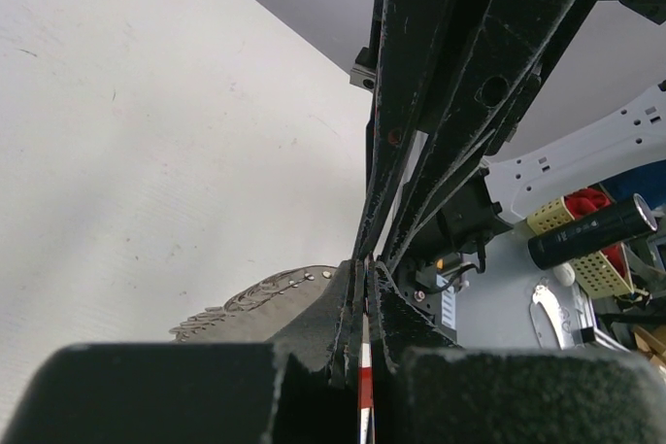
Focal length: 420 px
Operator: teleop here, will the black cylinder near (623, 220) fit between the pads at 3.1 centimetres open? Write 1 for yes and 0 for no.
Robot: 0
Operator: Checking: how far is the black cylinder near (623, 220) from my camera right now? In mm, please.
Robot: Maybe 707 millimetres.
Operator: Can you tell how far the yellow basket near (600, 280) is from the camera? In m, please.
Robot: Approximately 0.909 metres.
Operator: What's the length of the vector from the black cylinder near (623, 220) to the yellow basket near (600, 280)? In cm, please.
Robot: Straight line: 25.1 centimetres.
